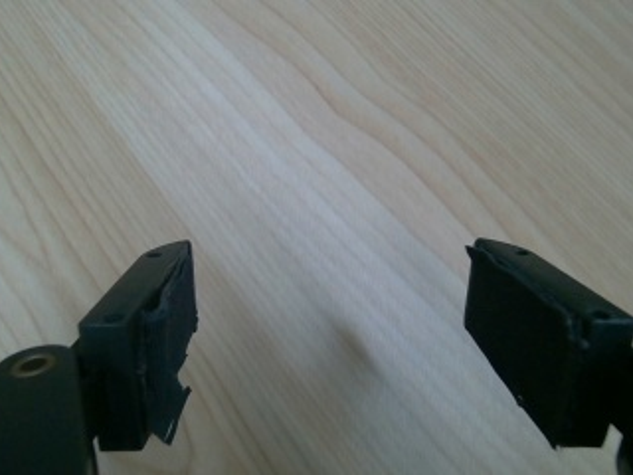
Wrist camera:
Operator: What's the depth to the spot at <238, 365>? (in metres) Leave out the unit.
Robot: 0.12
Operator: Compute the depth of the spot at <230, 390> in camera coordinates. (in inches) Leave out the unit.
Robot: 5
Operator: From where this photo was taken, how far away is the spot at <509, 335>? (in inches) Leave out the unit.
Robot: 3
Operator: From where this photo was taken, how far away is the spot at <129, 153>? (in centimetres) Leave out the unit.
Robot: 13
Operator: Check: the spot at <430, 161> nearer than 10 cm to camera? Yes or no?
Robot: No.
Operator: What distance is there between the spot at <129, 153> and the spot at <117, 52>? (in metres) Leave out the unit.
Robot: 0.04
